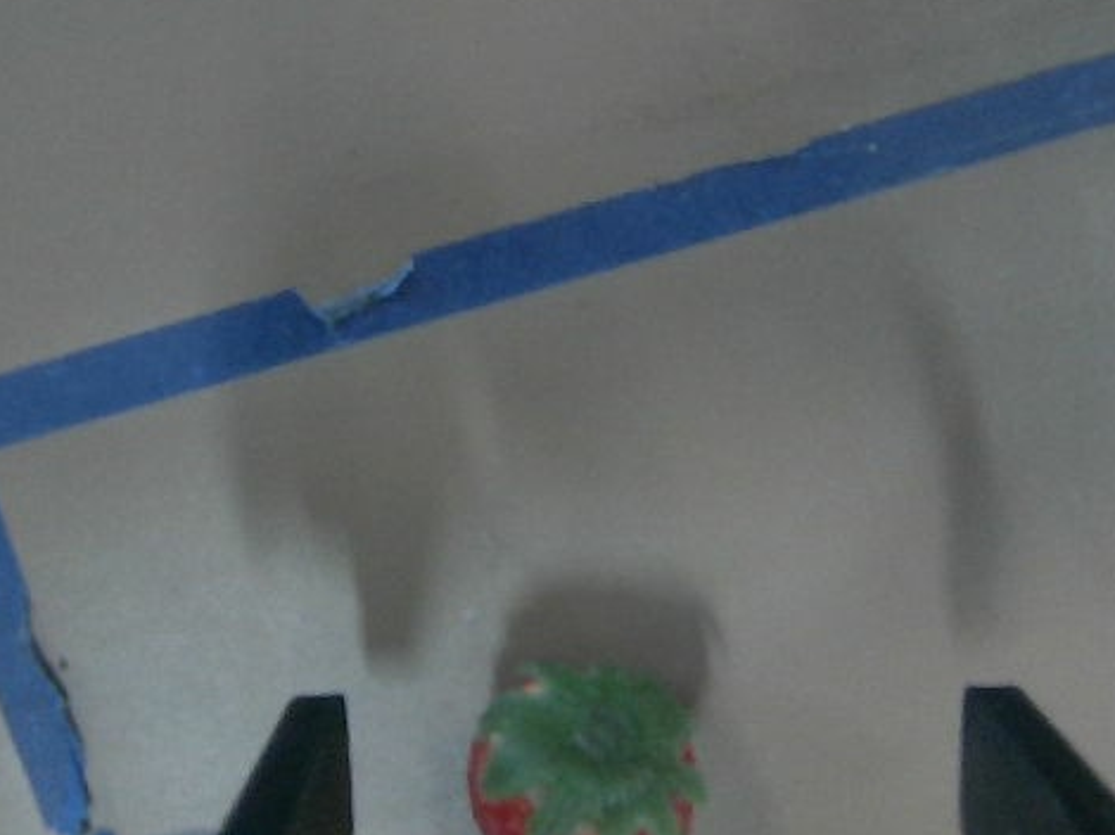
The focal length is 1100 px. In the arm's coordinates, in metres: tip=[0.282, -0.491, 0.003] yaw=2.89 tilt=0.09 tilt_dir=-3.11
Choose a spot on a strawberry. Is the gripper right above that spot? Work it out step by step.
Strawberry: pixel (587, 786)
Going straight down, the gripper lands at: (649, 726)
Gap right in the image ≈ -0.011 m
Gap up in the image ≈ 0.001 m
Image right, in the arm's axes = (cos(yaw), sin(yaw)) = (cos(2.89), sin(2.89)) = (-0.969, 0.249)
Image up, in the arm's axes = (-sin(yaw), cos(yaw)) = (-0.249, -0.969)
Move = gap right × image right + gap up × image up = -0.011 × (-0.969, 0.249) + 0.001 × (-0.249, -0.969) = (0.010, -0.004) m
Target = tip + move = (0.282, -0.491) + (0.010, -0.004) = (0.292, -0.495) m
Length of the move = √(0.010² + (-0.004)²) = 0.011 m
Lined up (within 0.02 m)? 0.011 < 0.02, so yes
